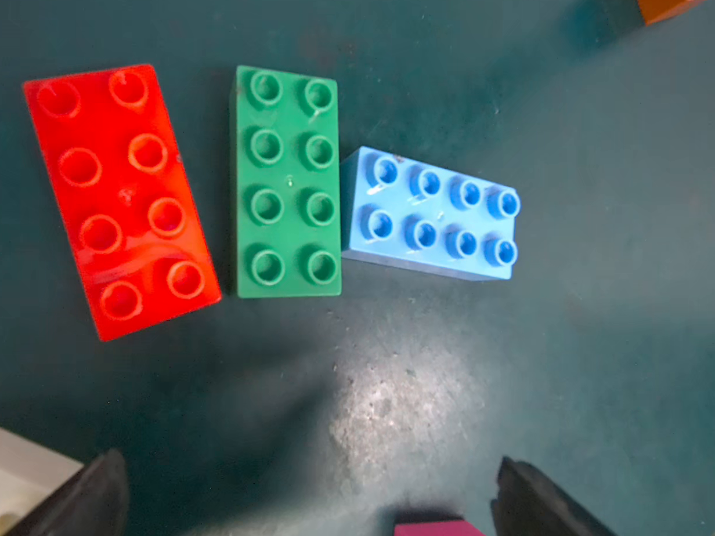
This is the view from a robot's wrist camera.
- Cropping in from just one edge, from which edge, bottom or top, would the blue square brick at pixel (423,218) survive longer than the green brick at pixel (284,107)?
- top
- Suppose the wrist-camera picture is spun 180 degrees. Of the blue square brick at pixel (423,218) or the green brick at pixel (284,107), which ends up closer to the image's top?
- the blue square brick
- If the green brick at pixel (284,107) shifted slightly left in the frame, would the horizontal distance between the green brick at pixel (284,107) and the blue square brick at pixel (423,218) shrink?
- no
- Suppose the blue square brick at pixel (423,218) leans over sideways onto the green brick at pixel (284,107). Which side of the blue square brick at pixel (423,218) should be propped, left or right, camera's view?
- left
